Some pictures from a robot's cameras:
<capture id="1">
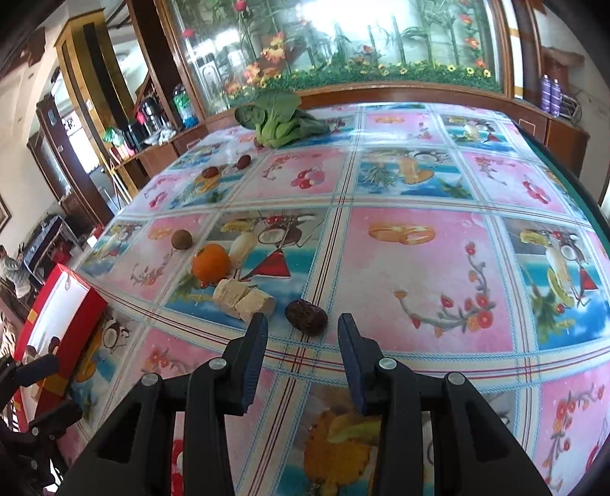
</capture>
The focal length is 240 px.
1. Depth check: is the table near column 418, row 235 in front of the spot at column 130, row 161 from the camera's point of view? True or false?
True
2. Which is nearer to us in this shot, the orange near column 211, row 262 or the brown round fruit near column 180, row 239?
The orange
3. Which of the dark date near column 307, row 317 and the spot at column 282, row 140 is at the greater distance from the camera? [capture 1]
The spot at column 282, row 140
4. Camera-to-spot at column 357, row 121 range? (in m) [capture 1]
0.369 m
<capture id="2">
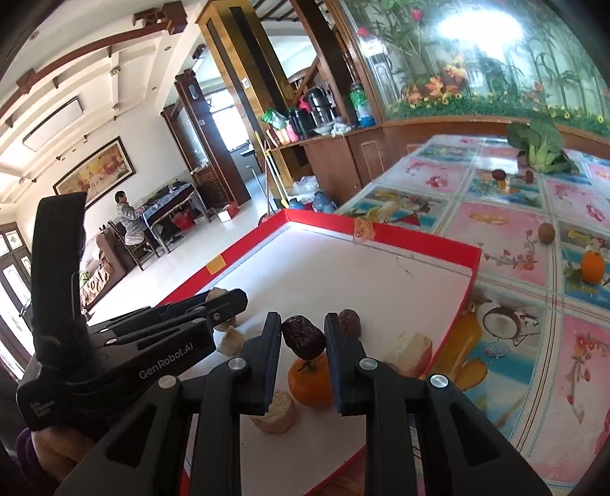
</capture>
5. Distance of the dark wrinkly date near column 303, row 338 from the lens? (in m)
0.113 m
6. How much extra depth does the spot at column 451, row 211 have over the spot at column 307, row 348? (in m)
0.142 m
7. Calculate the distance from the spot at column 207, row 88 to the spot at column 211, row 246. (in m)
3.576 m
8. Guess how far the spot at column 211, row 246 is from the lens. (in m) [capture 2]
2.581 m
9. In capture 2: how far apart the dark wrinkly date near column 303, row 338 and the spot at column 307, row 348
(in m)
0.006 m
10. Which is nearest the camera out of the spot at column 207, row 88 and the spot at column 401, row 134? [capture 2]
The spot at column 401, row 134
